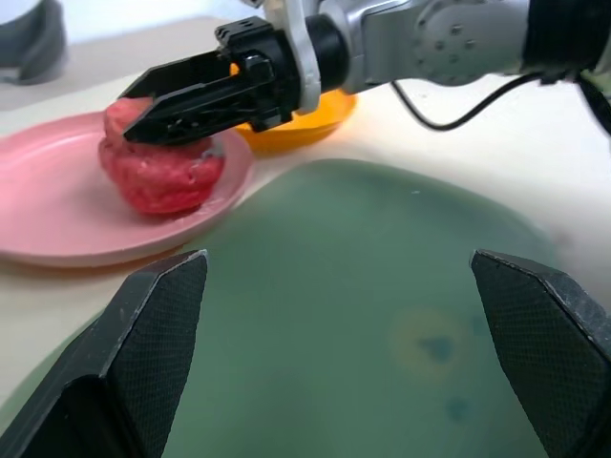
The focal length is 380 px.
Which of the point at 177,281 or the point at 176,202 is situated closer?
the point at 177,281

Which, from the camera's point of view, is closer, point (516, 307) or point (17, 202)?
point (516, 307)

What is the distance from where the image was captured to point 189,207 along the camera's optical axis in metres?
0.254

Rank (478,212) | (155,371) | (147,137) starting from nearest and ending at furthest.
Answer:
(155,371)
(147,137)
(478,212)

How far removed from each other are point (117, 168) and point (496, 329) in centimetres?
22.1

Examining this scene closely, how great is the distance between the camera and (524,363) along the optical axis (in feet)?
0.254

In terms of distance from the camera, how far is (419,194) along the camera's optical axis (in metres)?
0.285

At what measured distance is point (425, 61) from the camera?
9.06 inches

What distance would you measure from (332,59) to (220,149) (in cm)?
9.3

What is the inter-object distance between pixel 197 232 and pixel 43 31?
0.422m

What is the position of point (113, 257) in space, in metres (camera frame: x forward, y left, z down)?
(0.213, 0.110, 0.016)

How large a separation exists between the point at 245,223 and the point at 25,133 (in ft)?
0.692

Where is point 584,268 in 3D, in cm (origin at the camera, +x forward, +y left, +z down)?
(23.8, -17.8, 2.5)

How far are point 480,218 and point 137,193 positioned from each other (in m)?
0.232

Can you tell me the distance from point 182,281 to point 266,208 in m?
0.186

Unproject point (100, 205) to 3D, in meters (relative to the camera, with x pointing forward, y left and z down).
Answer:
(0.263, 0.144, -0.017)

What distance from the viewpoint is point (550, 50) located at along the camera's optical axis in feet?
0.702

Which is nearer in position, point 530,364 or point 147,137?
point 530,364

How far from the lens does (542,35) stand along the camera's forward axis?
8.24 inches

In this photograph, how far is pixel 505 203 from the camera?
290 mm

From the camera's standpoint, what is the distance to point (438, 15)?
8.30 inches

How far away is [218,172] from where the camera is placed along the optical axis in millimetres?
252

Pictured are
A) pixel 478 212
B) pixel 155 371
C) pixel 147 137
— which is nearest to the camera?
pixel 155 371
